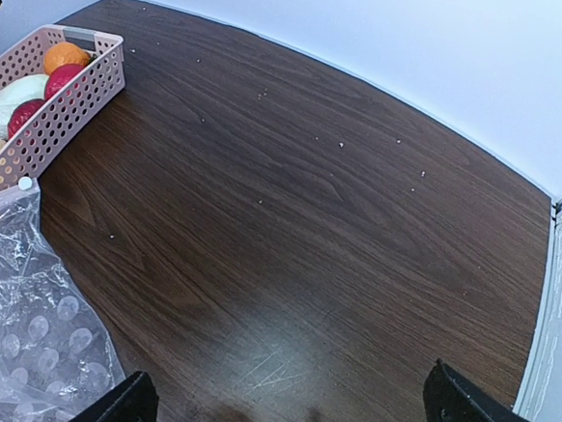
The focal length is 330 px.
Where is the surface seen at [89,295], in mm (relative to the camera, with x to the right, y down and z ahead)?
(-185, 81, 272)

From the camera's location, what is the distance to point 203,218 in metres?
0.33

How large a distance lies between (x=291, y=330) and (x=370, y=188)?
0.19 meters

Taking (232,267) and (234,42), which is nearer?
(232,267)

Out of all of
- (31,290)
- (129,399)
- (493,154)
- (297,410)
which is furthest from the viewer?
(493,154)

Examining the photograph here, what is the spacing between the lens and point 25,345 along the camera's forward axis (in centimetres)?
23.3

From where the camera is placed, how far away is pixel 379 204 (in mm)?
361

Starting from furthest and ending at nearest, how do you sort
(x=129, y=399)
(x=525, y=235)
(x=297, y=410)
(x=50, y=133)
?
(x=525, y=235) > (x=50, y=133) > (x=297, y=410) > (x=129, y=399)

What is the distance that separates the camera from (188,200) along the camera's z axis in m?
0.34

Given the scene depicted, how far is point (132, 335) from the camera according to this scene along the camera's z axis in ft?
0.85

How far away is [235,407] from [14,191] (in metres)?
0.30

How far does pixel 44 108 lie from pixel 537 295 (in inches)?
24.94

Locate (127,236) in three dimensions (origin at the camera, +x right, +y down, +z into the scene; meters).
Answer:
(-0.157, 0.025, 0.311)

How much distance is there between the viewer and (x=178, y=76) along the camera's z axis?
462mm

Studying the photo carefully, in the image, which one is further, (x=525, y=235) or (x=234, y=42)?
(x=234, y=42)

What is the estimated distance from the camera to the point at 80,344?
239mm

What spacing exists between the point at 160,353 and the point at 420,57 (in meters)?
0.51

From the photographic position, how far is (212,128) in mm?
403

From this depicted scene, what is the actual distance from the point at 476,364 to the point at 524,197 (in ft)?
0.90

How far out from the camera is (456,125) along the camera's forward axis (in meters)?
0.47

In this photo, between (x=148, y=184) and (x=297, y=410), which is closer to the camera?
(x=297, y=410)

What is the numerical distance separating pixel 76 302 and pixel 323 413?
24.7cm

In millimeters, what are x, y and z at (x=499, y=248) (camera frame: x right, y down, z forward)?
(270, 46, 341)
